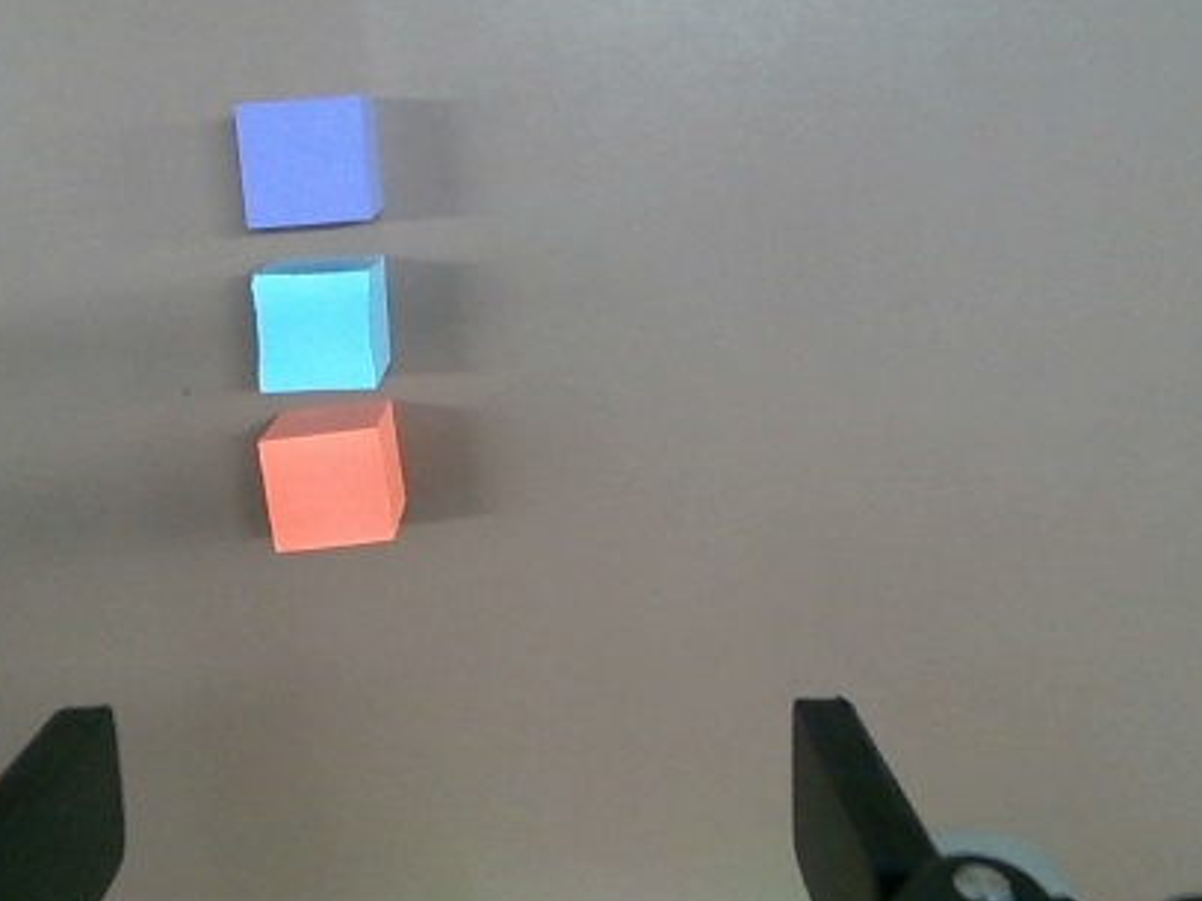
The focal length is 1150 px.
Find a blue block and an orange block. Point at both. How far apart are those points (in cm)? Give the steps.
Blue block: pixel (305, 152), depth ≈ 54.9 cm
Orange block: pixel (332, 456), depth ≈ 57.9 cm
Gap across the image ≈ 15.0 cm
Depth gap = 57.9 − 54.9 = 3.0 cm
Straight-line distance = √(gap across the image² + depth gap²) = √(15.0² + 3.0²) = 15.3 cm
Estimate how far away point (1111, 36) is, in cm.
60.1
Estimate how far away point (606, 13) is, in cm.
59.8
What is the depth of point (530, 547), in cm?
65.2
